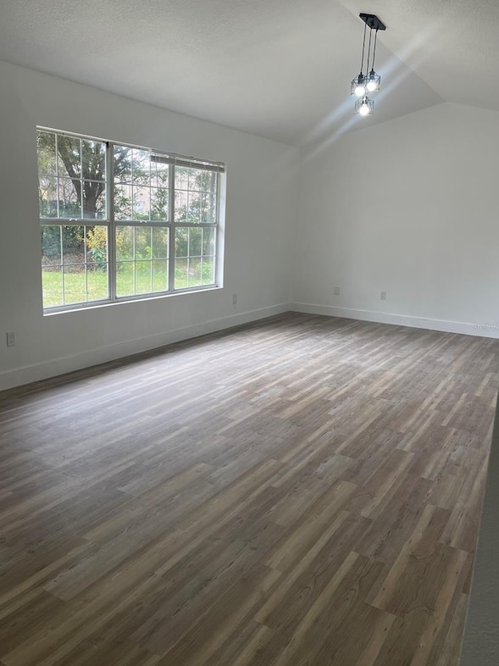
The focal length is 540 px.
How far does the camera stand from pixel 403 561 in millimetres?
2276

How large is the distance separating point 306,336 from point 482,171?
2901 mm

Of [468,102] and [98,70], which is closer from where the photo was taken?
[98,70]

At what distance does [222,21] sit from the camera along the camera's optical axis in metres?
3.72

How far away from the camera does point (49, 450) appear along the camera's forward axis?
316cm

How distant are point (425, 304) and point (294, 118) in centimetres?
291

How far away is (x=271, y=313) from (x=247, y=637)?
5949mm

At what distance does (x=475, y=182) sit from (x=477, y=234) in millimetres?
620

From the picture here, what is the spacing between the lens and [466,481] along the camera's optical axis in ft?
9.81

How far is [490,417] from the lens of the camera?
158 inches

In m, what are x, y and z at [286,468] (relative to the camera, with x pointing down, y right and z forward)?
(0.77, 0.21, 3.05)

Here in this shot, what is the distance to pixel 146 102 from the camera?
4.89 meters

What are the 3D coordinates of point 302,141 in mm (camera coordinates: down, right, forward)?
(-2632, 731, 7313)

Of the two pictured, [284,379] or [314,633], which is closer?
[314,633]

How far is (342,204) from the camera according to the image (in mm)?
7462

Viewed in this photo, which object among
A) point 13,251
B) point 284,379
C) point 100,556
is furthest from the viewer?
point 284,379

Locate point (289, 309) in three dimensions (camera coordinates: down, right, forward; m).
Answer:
(-0.35, 0.60, 8.08)

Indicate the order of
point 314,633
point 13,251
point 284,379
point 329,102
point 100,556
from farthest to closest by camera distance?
point 329,102, point 284,379, point 13,251, point 100,556, point 314,633

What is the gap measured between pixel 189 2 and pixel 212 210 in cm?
294

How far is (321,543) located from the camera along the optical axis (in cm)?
238

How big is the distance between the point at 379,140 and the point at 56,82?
4.39m

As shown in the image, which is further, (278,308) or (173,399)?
(278,308)

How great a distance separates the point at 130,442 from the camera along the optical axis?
3.30 metres
